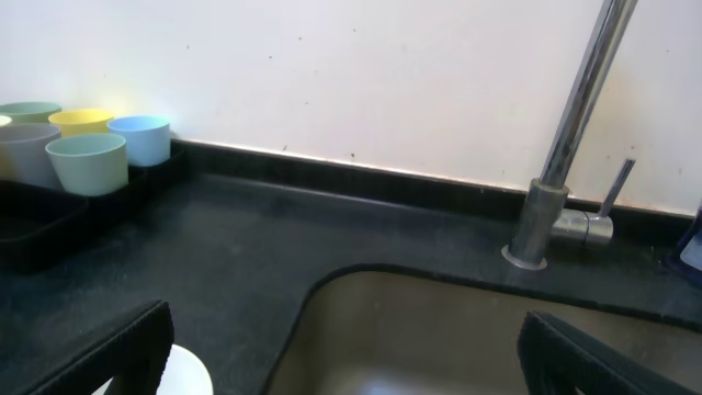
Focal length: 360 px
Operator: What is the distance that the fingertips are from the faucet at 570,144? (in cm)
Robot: 33.2
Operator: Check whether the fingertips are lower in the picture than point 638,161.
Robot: yes
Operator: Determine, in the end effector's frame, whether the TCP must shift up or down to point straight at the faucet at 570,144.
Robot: down
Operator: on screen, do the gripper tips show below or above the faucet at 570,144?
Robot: below
